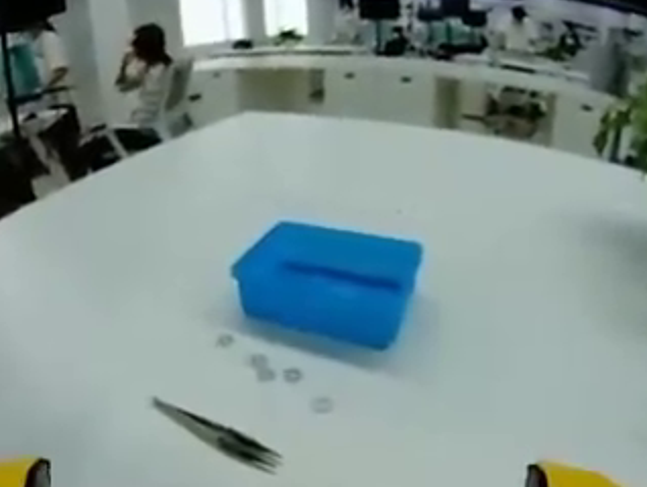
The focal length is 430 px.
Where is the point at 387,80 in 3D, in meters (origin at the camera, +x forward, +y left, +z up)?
(2.700, -0.439, 1.077)

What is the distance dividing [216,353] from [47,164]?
2.341 meters

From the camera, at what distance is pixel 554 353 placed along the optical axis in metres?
0.366

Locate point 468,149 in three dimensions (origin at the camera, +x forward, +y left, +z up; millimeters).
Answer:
(937, -336, 215)

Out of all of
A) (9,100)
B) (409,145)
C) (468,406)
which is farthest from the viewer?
(9,100)

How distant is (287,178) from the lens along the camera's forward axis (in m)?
0.779

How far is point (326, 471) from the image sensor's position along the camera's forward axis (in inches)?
10.72

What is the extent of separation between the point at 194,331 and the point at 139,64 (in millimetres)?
2034

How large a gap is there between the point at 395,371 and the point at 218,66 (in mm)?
3506

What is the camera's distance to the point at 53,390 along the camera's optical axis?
0.323 metres

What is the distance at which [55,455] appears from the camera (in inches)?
10.31

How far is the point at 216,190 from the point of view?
0.734 m

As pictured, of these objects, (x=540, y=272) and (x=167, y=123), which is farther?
(x=167, y=123)

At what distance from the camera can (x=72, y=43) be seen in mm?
3979

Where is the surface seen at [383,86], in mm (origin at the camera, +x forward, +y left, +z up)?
(2723, -412, 1040)

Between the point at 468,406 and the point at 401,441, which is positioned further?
the point at 468,406

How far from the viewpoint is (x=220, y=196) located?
0.711m

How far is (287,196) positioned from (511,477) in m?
0.540

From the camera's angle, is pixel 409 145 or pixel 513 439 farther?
pixel 409 145

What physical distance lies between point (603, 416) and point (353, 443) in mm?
221

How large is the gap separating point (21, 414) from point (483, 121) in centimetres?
475.0

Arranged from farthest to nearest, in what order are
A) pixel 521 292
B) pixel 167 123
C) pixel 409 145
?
pixel 167 123
pixel 409 145
pixel 521 292

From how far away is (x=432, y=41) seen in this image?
5042 mm
